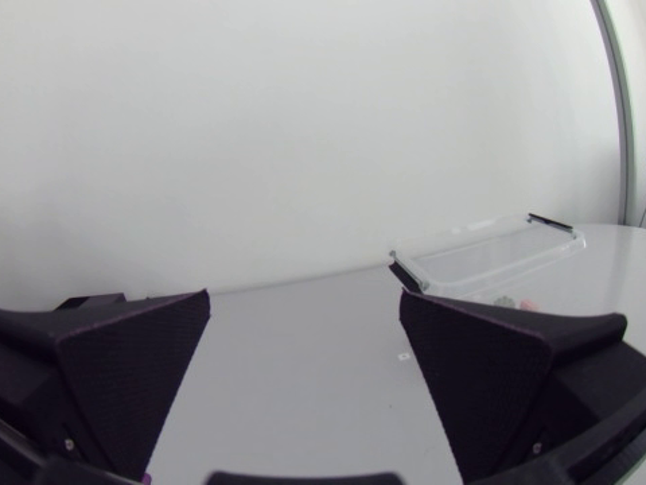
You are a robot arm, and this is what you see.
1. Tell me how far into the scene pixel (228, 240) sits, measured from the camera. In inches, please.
Approx. 30.0 in.
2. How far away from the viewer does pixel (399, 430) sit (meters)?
Approx. 0.323 m.
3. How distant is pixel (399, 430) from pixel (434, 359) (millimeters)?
Approx. 320 mm.
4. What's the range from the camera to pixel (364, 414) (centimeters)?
Approx. 36.2 cm.
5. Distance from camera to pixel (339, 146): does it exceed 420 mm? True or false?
True.
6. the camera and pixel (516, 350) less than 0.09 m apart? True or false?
True.
